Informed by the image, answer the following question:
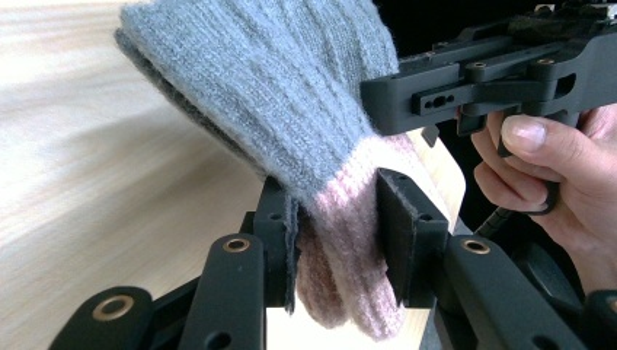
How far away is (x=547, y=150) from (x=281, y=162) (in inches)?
4.90

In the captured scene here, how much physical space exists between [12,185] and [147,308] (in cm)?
11.6

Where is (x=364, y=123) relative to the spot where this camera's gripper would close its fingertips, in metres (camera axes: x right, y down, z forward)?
(0.012, -0.027, 0.007)

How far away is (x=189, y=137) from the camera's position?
0.181 m

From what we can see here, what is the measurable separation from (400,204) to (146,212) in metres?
0.125

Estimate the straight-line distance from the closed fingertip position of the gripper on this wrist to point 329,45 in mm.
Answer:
56

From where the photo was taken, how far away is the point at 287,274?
76 millimetres

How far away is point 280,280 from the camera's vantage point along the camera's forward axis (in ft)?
0.249

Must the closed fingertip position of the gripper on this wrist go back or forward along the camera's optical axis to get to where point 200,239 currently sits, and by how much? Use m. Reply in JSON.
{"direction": "forward", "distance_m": 0.049}

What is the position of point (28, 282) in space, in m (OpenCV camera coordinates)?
(-0.104, 0.040, 0.116)

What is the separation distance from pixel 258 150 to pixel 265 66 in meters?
0.026

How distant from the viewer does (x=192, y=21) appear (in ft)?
0.284

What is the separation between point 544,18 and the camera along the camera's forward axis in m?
0.162

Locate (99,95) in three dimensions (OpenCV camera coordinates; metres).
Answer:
(-0.105, -0.040, 0.158)

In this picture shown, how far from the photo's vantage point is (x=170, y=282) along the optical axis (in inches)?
5.77

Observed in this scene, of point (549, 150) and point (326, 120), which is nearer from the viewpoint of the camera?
point (326, 120)

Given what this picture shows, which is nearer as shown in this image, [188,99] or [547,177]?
[188,99]

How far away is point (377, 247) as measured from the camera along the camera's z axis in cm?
9.4

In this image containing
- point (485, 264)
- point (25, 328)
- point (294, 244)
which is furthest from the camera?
point (25, 328)

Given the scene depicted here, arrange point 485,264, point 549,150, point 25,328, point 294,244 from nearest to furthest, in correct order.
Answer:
point 485,264, point 294,244, point 25,328, point 549,150

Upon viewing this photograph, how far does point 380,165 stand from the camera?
0.341ft

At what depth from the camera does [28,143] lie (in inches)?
5.21

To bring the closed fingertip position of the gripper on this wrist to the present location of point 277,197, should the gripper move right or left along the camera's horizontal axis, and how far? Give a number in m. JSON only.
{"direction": "left", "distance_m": 0.018}

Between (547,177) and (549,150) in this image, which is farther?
(547,177)

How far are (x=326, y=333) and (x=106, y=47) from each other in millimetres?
204

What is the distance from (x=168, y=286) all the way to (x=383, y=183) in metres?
0.112

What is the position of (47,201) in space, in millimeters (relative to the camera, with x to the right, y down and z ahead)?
(-108, 11, 129)
